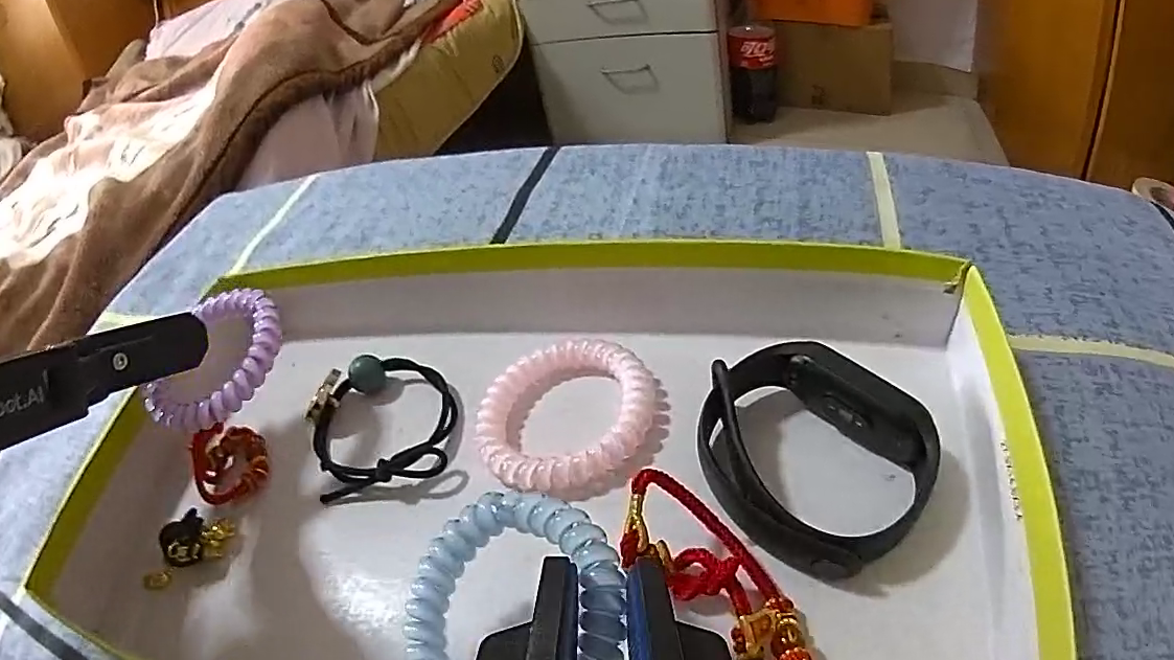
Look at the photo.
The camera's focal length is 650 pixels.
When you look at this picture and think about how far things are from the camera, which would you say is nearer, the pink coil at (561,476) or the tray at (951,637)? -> The tray.
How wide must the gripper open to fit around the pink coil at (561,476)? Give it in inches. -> Looks like 2.1 inches.
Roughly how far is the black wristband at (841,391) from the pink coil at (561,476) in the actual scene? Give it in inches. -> About 3.0 inches apart.
